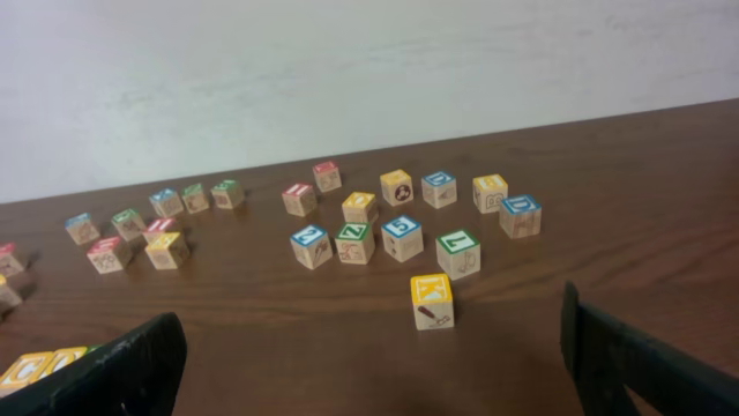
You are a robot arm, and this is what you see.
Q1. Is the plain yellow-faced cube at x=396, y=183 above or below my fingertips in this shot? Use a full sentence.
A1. In the shot, the plain yellow-faced cube at x=396, y=183 is above the fingertips.

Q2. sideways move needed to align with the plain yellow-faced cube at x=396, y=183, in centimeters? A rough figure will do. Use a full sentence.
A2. To line the gripper up with the plain yellow-faced cube at x=396, y=183, it needs to move 3 cm to the right.

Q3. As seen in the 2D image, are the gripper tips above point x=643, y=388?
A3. Yes.

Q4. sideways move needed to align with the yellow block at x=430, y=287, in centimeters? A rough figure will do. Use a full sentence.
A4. To line the gripper up with the yellow block at x=430, y=287, it needs to move 5 cm to the right.

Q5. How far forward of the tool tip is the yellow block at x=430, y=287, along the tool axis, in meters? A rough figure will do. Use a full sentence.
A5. In the gripper's forward direction, the gap from the tips to the yellow block at x=430, y=287 measures 0.17 m.

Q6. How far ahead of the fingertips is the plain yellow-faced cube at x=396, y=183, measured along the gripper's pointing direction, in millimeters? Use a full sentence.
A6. Projected onto the approach axis, the distance from the fingertips to the plain yellow-faced cube at x=396, y=183 comes to 352 mm.

